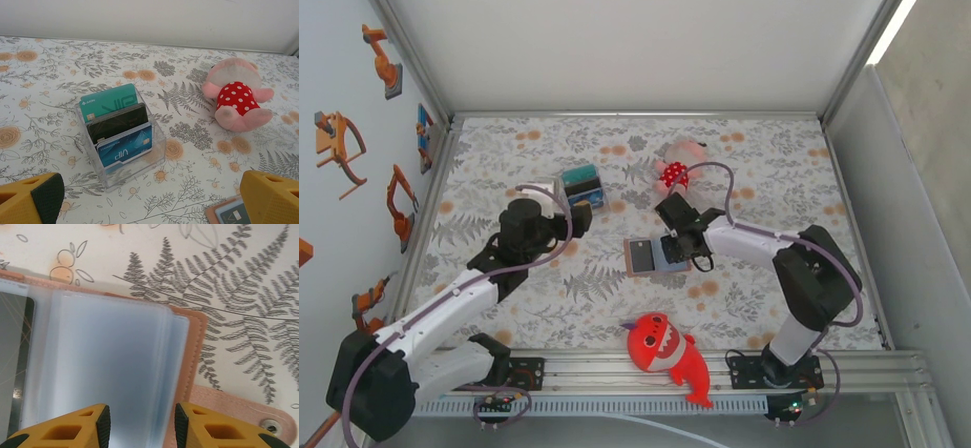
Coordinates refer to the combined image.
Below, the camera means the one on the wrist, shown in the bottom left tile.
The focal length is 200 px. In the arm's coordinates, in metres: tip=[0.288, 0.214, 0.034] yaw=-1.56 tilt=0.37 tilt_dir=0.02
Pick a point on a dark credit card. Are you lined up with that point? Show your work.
Dark credit card: at (3, 367)
Where the gripper would land: (142, 403)
Gap right in the picture: about -0.075 m
Gap up in the picture: about 0.021 m
Picture right, in the arm's axes = (cos(yaw), sin(yaw)) = (cos(-1.56), sin(-1.56)) = (0.011, -1.000)
Picture up, in the arm's axes = (-sin(yaw), cos(yaw)) = (1.000, 0.011)
Move = gap right * picture right + gap up * picture up = -0.075 * (0.011, -1.000) + 0.021 * (1.000, 0.011) = (0.020, 0.075) m
Goal = tip + move = (0.288, 0.214) + (0.020, 0.075) = (0.308, 0.289) m
Length of the move = sqrt(0.020^2 + 0.075^2) = 0.078 m
Lined up (within 0.02 m)? 0.078 >= 0.02, so no
